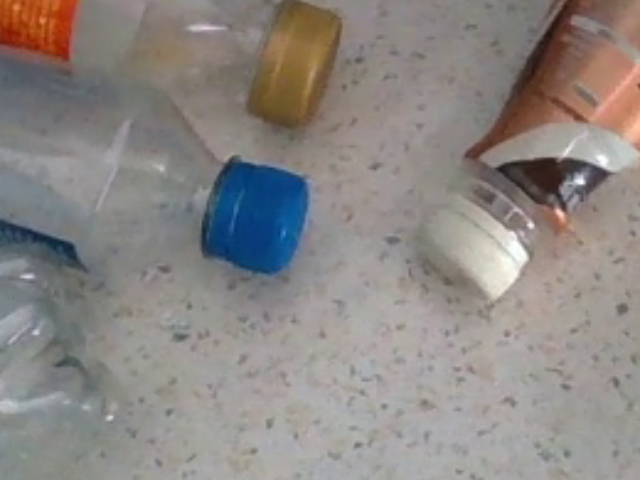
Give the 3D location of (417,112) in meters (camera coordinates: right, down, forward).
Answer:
(0.033, -0.044, 0.323)

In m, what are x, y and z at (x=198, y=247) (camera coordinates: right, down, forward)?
(-0.038, 0.001, 0.311)

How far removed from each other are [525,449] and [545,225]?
6.5cm

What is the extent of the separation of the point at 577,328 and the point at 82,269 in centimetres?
14.8

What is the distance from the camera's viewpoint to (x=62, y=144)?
26.9 cm

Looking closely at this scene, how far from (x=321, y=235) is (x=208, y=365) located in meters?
0.053

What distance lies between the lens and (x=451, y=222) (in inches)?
11.19

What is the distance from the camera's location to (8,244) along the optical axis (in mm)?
263

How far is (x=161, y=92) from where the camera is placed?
289 millimetres

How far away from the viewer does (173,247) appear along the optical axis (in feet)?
0.933

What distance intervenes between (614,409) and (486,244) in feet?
0.207

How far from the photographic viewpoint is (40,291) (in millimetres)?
251

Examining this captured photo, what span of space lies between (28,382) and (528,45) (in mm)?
196

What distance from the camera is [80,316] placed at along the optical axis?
307mm

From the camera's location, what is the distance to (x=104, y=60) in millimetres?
290

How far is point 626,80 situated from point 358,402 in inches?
4.86

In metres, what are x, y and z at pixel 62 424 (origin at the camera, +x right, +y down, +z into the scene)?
(-0.063, 0.045, 0.251)

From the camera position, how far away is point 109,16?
0.937 feet
